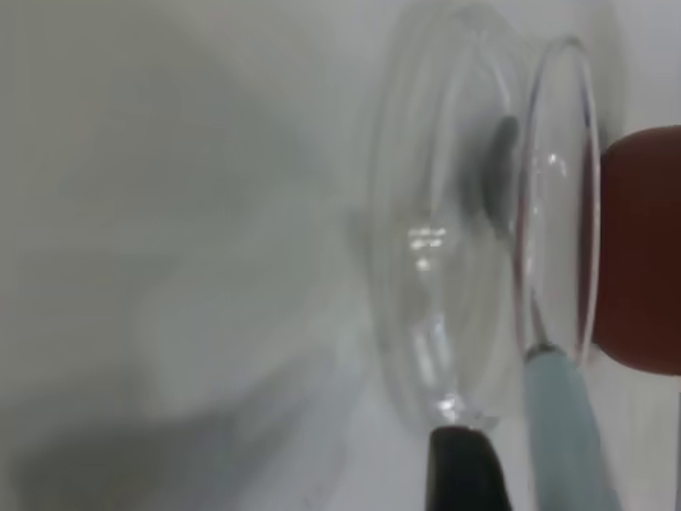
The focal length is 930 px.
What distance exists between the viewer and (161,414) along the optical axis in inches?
4.41

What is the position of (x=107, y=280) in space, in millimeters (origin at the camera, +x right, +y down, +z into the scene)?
(-26, 3, 102)

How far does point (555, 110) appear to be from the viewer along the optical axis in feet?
0.940

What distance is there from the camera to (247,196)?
0.128m

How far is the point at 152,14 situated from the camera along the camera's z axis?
4.23 inches

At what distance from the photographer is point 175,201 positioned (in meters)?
0.113

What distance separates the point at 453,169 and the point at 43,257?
0.413 feet

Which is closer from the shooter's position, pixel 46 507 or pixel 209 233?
pixel 46 507

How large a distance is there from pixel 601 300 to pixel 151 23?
25.5 cm

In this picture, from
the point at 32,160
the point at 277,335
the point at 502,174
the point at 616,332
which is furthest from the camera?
the point at 616,332

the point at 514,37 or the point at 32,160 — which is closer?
the point at 32,160

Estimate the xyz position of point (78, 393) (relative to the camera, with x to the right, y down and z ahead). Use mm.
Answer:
(-28, 15, 98)

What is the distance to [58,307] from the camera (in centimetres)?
9.5

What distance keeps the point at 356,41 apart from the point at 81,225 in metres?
0.075

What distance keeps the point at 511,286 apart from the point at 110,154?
0.167 meters

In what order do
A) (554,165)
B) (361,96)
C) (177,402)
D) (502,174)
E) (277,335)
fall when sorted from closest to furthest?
(177,402) → (277,335) → (361,96) → (502,174) → (554,165)

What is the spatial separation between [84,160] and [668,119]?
0.564 m

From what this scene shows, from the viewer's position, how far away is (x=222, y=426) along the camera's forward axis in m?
0.125

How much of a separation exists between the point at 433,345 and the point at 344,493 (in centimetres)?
4.7

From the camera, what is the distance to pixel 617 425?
1.453 ft

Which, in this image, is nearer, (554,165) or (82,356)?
(82,356)

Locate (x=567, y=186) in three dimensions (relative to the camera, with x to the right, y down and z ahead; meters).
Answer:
(0.074, -0.023, 0.307)

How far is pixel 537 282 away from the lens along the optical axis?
27.6 cm
